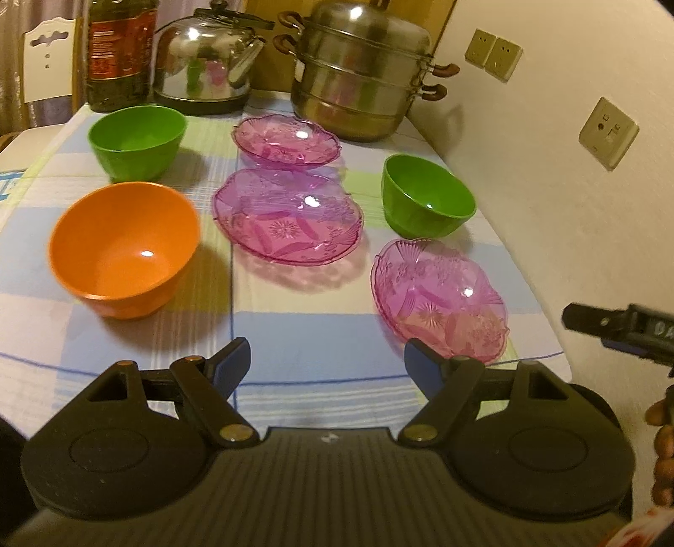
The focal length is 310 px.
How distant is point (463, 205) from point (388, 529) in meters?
0.475

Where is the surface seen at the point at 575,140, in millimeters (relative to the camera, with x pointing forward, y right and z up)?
(359, 401, 203)

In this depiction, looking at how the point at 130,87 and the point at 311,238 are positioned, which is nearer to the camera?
the point at 311,238

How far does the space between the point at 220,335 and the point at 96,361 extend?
0.130 meters

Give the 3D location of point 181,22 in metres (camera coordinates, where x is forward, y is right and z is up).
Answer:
(0.446, -0.302, 0.502)

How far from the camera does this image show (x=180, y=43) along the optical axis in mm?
444

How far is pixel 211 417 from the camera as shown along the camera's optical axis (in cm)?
6.4

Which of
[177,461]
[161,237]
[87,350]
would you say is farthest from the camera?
[161,237]

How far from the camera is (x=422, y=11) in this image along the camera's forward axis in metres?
0.594

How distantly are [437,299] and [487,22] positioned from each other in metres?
0.660

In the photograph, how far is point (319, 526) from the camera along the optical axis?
3.6cm

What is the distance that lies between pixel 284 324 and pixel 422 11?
0.832 metres

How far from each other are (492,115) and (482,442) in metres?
0.679

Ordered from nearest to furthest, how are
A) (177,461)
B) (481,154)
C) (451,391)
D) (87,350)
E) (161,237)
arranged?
(177,461), (451,391), (87,350), (161,237), (481,154)

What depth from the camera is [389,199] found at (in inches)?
16.56

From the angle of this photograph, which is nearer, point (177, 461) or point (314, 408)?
point (177, 461)

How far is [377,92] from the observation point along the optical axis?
526 millimetres

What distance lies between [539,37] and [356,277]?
585 millimetres

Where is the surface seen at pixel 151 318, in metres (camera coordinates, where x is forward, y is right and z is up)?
(0.275, -0.176, -0.052)

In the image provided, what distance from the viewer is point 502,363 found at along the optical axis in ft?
1.122

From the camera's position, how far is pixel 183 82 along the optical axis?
19.55 inches

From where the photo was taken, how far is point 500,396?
8.4 cm

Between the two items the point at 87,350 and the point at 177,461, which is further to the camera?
the point at 87,350
